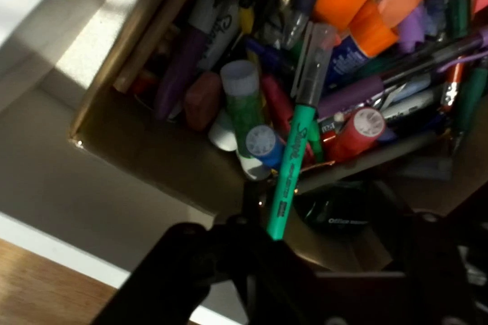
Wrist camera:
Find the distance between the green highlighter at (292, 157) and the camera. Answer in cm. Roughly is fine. 17 centimetres
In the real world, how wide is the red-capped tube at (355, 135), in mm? 20 millimetres
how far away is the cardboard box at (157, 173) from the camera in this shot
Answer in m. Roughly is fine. 0.16 metres
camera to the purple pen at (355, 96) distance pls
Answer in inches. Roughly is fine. 7 inches
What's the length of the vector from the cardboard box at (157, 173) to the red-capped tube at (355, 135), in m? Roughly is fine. 0.11 metres
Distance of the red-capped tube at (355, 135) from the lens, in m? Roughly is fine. 0.18 metres
